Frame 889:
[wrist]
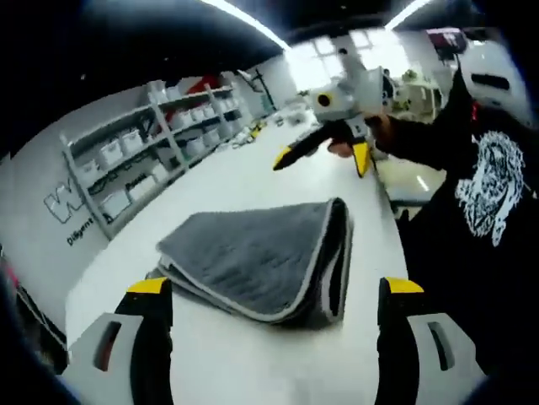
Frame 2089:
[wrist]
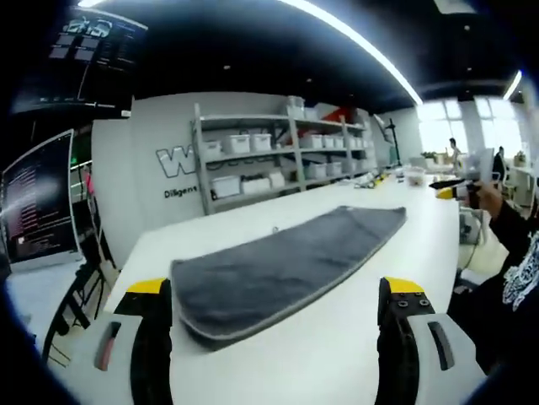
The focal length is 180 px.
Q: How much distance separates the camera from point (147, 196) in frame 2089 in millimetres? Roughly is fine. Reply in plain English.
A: Close to 2136 mm.
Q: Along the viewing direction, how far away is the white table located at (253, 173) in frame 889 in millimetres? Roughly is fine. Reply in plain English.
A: 587 mm or so.
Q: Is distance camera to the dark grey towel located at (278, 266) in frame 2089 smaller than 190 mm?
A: No
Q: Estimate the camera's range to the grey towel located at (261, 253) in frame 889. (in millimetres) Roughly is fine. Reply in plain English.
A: Estimated at 213 mm.
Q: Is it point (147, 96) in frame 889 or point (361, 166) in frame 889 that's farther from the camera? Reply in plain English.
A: Point (147, 96) in frame 889.
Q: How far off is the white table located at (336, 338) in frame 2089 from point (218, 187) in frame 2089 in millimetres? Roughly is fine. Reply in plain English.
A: They're about 2414 mm apart.
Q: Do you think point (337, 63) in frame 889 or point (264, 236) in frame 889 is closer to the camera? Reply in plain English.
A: Point (264, 236) in frame 889 is in front.
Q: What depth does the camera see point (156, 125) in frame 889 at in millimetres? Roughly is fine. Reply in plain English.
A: Looks like 2510 mm.
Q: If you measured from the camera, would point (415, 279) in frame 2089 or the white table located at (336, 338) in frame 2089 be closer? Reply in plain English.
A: The white table located at (336, 338) in frame 2089 is nearer the lens.
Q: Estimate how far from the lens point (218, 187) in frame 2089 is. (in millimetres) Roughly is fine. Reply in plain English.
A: Its depth is about 2399 mm.
